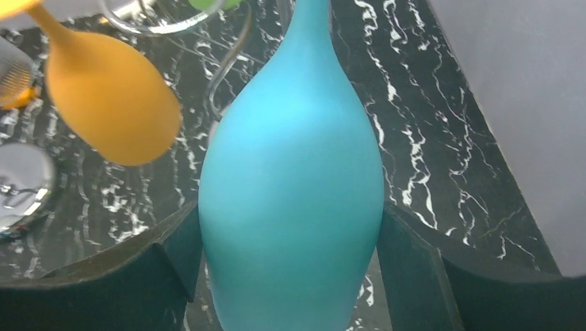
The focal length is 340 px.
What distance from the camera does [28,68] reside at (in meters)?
0.37

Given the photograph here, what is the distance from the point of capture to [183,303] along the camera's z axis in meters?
0.11

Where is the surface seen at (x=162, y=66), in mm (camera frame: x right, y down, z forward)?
(-214, -164, 565)

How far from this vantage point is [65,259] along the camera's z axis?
1.477 feet

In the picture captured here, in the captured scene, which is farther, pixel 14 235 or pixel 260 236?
pixel 14 235

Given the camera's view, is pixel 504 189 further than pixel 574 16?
Yes

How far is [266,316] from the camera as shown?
123mm

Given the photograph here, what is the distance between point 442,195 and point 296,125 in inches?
15.36

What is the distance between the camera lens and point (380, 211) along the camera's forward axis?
12.4 cm

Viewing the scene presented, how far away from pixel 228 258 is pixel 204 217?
1.7 cm

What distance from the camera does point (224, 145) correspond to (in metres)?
0.11

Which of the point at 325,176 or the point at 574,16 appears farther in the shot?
the point at 574,16

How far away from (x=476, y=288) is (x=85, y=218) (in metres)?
0.52

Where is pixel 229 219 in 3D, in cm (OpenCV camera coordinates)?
(-2.1, 1.8, 11.3)

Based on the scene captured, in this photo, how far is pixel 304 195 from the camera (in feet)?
0.34

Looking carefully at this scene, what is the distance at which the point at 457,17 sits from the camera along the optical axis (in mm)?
487

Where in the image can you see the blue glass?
(293,200)

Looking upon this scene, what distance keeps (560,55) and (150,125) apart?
37.7 cm
